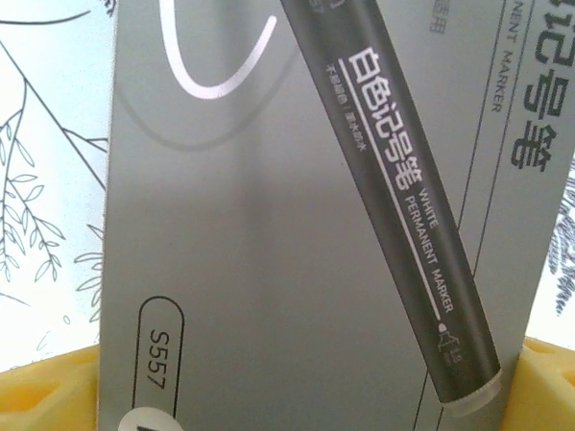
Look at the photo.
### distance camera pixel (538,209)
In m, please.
Around 0.069 meters.

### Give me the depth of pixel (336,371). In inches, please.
Around 2.9 inches.

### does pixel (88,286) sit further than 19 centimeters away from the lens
Nope.

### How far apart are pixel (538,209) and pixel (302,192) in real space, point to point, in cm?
Around 4.5 centimeters.

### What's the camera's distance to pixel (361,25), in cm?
Around 6.2 centimeters.

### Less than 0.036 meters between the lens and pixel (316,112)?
Nope.

